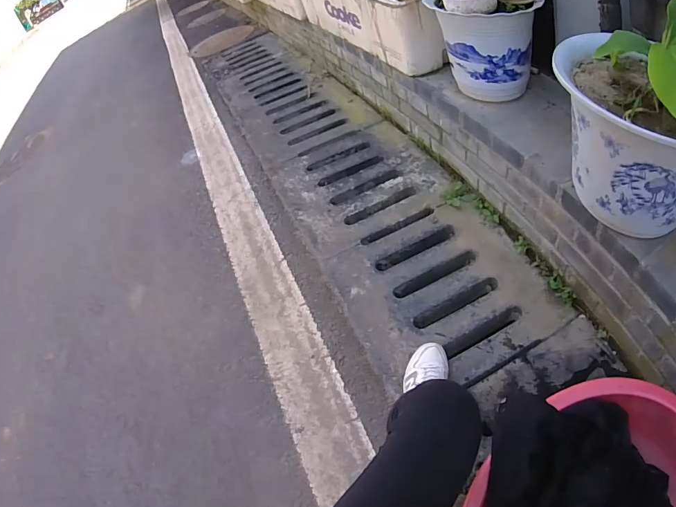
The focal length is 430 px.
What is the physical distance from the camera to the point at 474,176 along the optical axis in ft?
3.72

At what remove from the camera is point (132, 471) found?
846 mm

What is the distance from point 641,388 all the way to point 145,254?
1.45 meters

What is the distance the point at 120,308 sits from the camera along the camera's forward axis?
3.934 ft

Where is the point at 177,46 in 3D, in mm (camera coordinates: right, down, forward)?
(-1181, -1614, 2811)

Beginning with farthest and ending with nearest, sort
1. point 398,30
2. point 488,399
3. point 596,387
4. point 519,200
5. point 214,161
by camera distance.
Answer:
point 214,161 > point 398,30 > point 519,200 > point 488,399 > point 596,387

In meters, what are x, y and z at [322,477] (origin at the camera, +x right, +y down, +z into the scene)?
(-0.023, 0.457, 0.781)

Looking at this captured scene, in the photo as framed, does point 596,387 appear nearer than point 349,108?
Yes

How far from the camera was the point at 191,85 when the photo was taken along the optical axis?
2176 mm

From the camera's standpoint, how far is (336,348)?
971 mm

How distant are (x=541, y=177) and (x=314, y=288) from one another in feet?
2.04

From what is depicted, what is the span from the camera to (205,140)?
1715 mm

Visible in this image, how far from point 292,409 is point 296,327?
0.21m

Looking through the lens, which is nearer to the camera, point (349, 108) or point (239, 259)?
point (239, 259)

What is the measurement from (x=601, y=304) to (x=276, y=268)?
0.84 metres

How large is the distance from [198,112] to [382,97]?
96.4cm

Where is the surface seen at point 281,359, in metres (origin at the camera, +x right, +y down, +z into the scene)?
(-0.132, 0.253, 0.984)

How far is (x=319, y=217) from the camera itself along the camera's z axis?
1251mm

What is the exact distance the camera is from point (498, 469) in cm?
58.0

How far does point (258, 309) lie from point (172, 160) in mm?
966

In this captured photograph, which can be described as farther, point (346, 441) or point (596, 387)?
point (346, 441)

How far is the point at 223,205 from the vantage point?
1402 millimetres

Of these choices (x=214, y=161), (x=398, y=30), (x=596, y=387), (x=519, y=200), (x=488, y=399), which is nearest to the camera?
(x=596, y=387)
